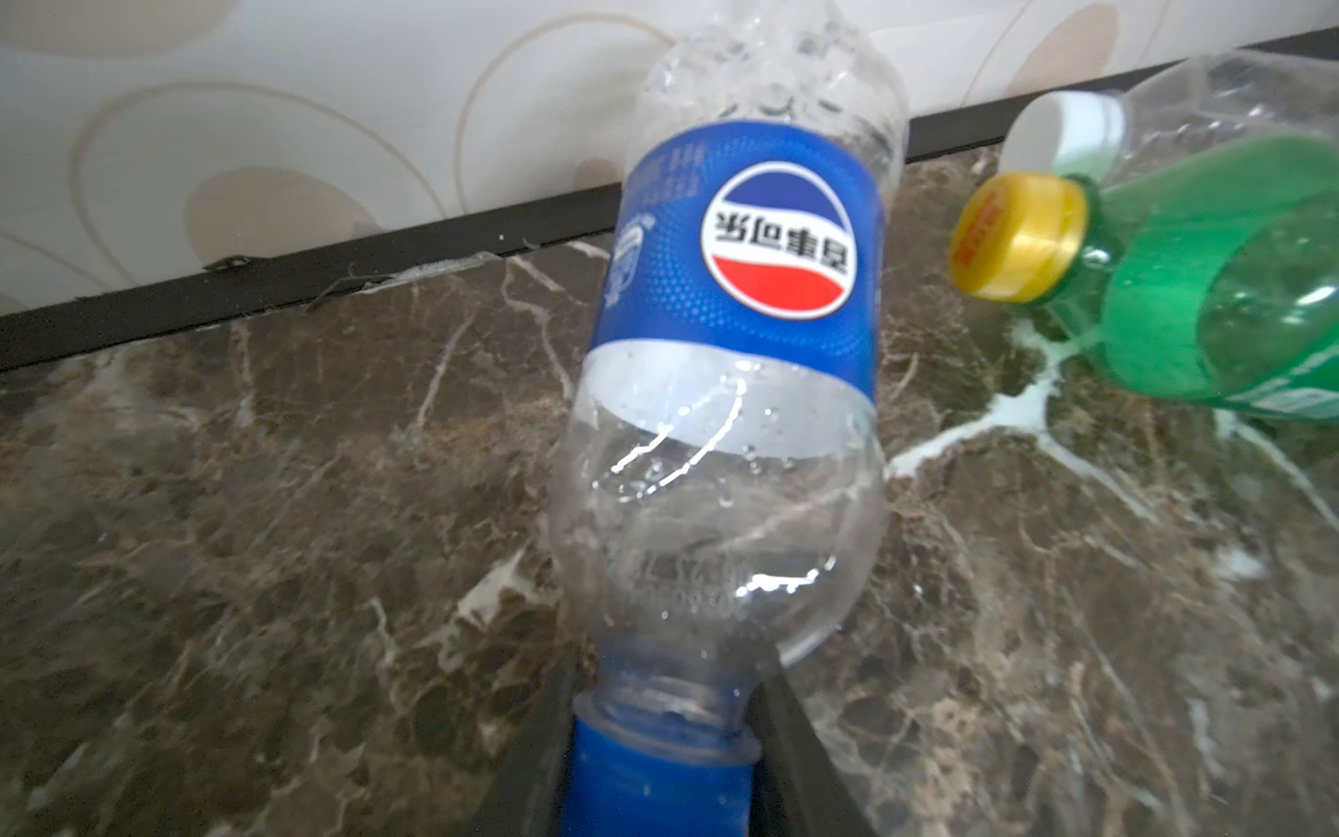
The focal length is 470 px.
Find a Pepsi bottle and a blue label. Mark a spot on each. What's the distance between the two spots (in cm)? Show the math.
Pepsi bottle: at (774, 306), depth ≈ 7.5 cm
Blue label: at (746, 259), depth ≈ 7.7 cm
Offset in the image plane ≈ 0.9 cm
Depth offset = 7.7 - 7.5 = 0.2 cm
Total distance = √(offset in the image plane² + depth offset²) = √(0.9² + 0.2²) = 0.9 cm
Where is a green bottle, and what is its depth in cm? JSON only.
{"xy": [1183, 268], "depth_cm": 10.9}
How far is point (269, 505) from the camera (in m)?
0.122
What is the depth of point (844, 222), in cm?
8.3
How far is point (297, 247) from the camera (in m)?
0.169
